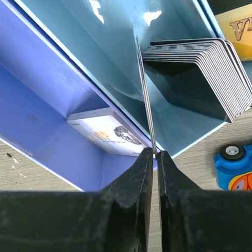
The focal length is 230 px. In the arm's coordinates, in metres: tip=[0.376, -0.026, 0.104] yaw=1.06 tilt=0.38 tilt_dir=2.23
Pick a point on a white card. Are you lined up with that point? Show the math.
White card: pixel (103, 131)
Going straight down, the gripper lands at: (151, 137)
Gap right in the image ≈ -0.037 m
Gap up in the image ≈ -0.010 m (measured parallel to the ground, though from here the point appears above the landing spot)
Image right, in the arm's axes = (cos(yaw), sin(yaw)) = (cos(1.06), sin(1.06)) = (0.489, 0.872)
Image up, in the arm's axes = (-sin(yaw), cos(yaw)) = (-0.872, 0.489)
Move = gap right · image right + gap up · image up = -0.037 · (0.489, 0.872) + (-0.010) · (-0.872, 0.489) = (-0.009, -0.037) m
New position = tip + move = (0.376, -0.026) + (-0.009, -0.037) = (0.367, -0.063) m
Distance to move = √((-0.009)² + (-0.037)²) = 0.038 m
Lined up (within 0.02 m)? 0.038 ≥ 0.02, so no
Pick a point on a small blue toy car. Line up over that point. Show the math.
Small blue toy car: pixel (250, 152)
Going straight down, the gripper lands at: (151, 137)
Gap right in the image ≈ 0.126 m
Gap up in the image ≈ -0.073 m
Image right, in the arm's axes = (cos(yaw), sin(yaw)) = (cos(1.06), sin(1.06)) = (0.489, 0.872)
Image up, in the arm's axes = (-sin(yaw), cos(yaw)) = (-0.872, 0.489)
Move = gap right · image right + gap up · image up = 0.126 · (0.489, 0.872) + (-0.073) · (-0.872, 0.489) = (0.125, 0.074) m
New position = tip + move = (0.376, -0.026) + (0.125, 0.074) = (0.501, 0.048) m
Distance to move = √(0.125² + 0.074²) = 0.145 m
Lined up already (within 0.02 m)? 0.145 ≥ 0.02, so no
